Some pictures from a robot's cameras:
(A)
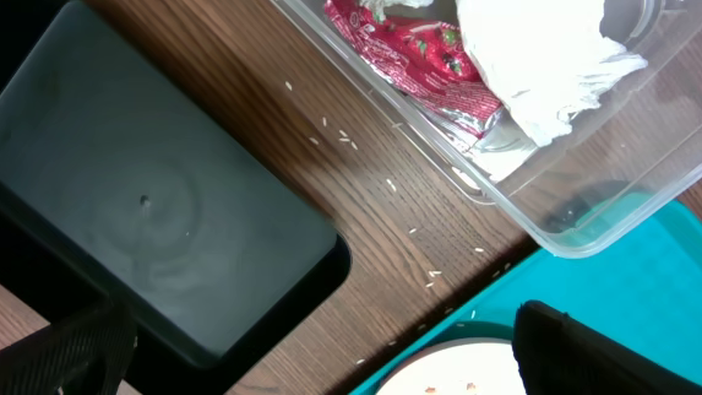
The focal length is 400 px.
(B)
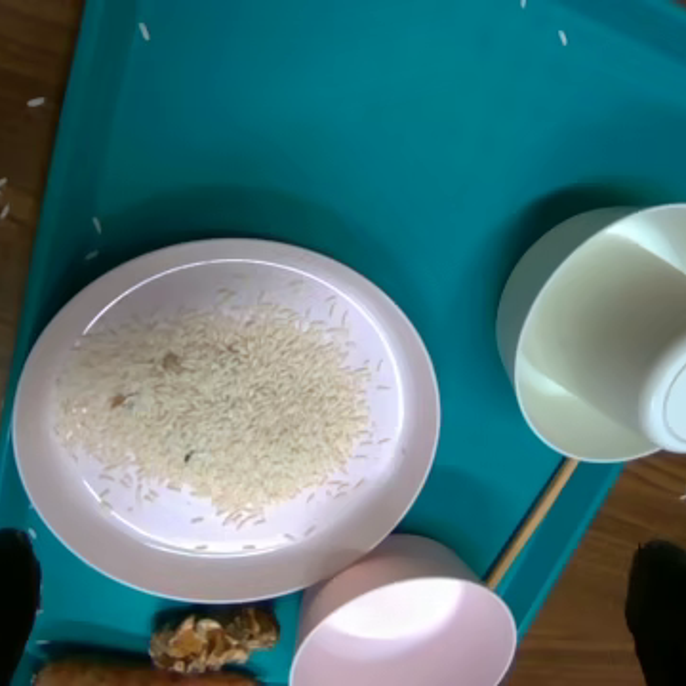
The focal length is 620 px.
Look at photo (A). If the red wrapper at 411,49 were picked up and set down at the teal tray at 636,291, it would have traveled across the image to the right.
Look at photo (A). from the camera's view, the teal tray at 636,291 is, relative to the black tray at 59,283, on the right.
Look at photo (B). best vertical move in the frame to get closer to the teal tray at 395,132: up
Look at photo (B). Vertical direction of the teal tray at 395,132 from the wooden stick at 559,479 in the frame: up
